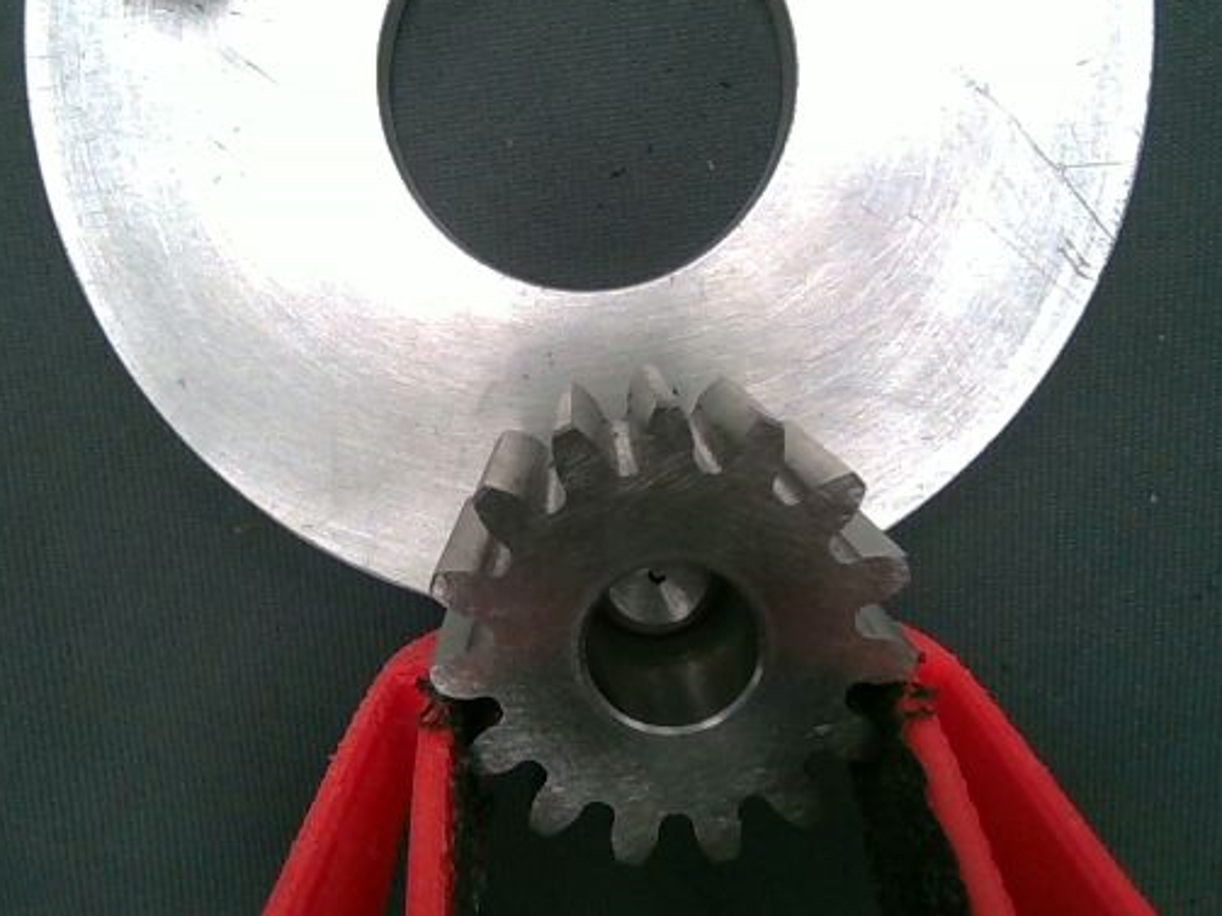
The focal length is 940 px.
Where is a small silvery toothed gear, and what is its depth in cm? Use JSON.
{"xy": [628, 686], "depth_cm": 8.2}
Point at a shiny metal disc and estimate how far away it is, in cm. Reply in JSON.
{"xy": [902, 280], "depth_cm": 11.8}
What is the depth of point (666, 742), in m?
0.08
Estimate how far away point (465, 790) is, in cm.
7.7
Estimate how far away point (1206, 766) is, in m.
0.14
